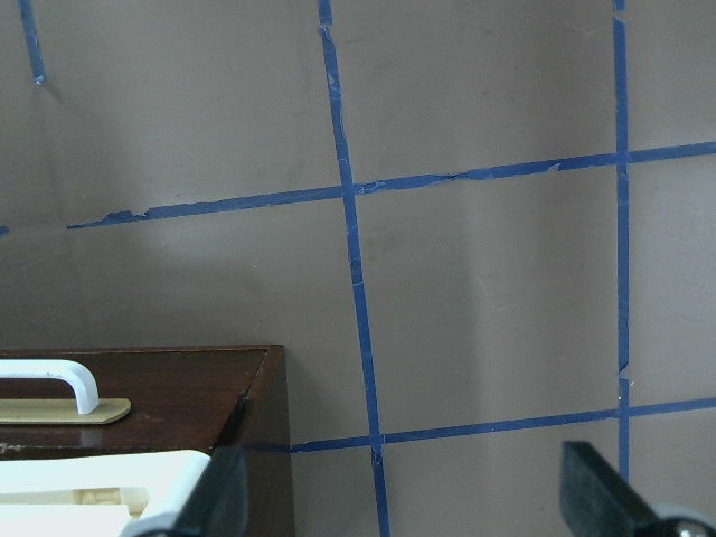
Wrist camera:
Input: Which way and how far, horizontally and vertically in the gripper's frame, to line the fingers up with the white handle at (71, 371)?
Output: It's 18.4 centimeters to the left and 2.0 centimeters down.
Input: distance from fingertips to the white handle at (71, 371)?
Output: Estimated at 23.6 centimeters.
